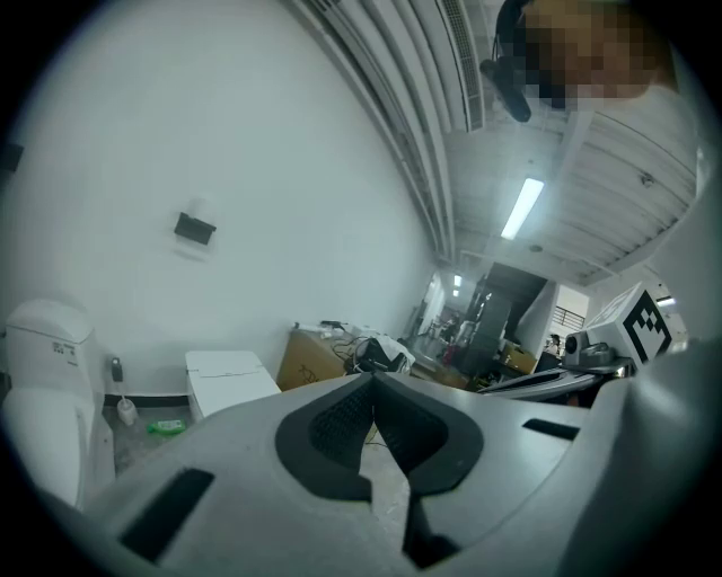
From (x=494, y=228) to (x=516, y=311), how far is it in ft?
7.403

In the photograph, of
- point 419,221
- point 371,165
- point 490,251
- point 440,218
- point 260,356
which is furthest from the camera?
point 490,251

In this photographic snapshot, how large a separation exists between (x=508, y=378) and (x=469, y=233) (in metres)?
2.739

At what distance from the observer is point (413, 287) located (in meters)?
3.300

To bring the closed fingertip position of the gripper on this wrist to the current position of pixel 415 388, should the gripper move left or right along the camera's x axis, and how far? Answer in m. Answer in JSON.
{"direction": "right", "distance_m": 0.019}

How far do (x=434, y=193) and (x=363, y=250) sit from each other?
1180 mm

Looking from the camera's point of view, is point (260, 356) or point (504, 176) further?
point (504, 176)

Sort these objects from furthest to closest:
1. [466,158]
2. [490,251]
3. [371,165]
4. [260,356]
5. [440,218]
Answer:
1. [490,251]
2. [440,218]
3. [466,158]
4. [371,165]
5. [260,356]

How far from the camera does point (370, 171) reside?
136.9cm

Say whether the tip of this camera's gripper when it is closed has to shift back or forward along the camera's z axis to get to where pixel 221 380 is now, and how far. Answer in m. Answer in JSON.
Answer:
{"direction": "forward", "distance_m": 0.467}

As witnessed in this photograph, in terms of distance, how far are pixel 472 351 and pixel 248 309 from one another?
3.578 m

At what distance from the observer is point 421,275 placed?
11.455ft

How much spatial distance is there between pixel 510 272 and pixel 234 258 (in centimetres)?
441.4

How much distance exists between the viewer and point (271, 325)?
108.7 cm

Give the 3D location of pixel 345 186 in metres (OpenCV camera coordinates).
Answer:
(-0.164, -0.809, 1.215)

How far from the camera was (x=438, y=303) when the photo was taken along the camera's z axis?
4322 millimetres

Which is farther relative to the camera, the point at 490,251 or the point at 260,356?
the point at 490,251

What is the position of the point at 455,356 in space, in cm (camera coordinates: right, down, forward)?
(184.3, 140.7, 320.0)

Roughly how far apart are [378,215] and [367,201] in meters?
0.252

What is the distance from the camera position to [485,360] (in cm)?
270.1

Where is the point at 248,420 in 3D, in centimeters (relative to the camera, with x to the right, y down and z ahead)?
(-4.6, 5.1, 4.9)

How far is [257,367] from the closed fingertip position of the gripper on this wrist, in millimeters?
989

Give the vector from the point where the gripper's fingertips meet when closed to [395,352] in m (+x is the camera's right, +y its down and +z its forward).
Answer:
(0.188, 0.377, 1.012)

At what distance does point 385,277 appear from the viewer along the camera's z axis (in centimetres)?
222.2

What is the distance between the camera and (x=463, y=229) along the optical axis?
9.284ft

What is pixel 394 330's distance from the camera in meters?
3.201

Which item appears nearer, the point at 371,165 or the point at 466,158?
the point at 371,165
